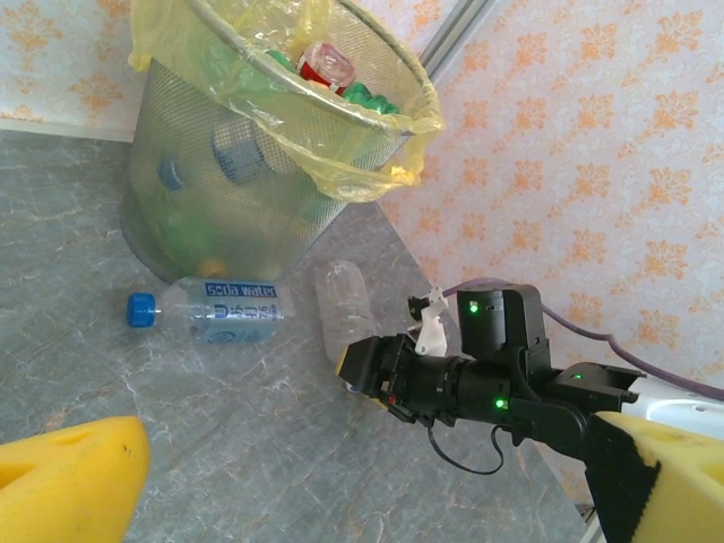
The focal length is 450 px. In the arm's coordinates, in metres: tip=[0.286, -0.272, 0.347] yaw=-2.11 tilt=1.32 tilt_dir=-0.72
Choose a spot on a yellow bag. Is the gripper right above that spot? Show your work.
Yellow bag: at (215, 44)
Spot straight below the gripper: below the image
Error right in the image ≈ -0.079 m
Error up in the image ≈ 0.271 m
Image right, in the arm's axes = (cos(yaw), sin(yaw)) = (cos(-2.11), sin(-2.11)) = (-0.513, -0.858)
Image up, in the arm's axes = (-sin(yaw), cos(yaw)) = (0.858, -0.513)
Move = error right × image right + error up × image up = -0.079 × (-0.513, -0.858) + 0.271 × (0.858, -0.513) = (0.273, -0.071) m
New position = tip + move = (0.286, -0.272) + (0.273, -0.071) = (0.559, -0.343) m
Length of the move = √(0.273² + (-0.071)²) = 0.282 m
Lined up (within 0.02 m)? 0.282 ≥ 0.02, so no
